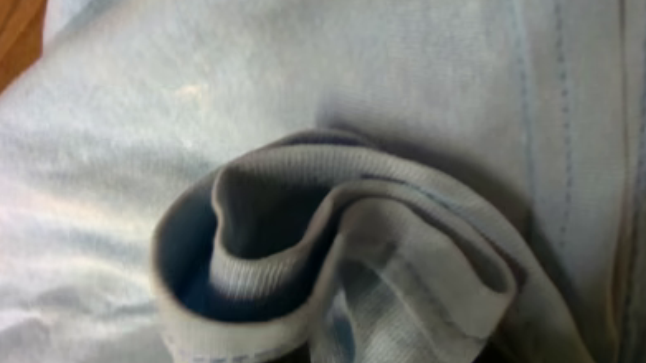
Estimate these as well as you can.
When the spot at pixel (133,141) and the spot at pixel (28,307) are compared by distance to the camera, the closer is the spot at pixel (133,141).
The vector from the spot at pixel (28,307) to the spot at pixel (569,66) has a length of 19.5 cm.
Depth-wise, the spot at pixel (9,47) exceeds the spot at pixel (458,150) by 7.9 cm.
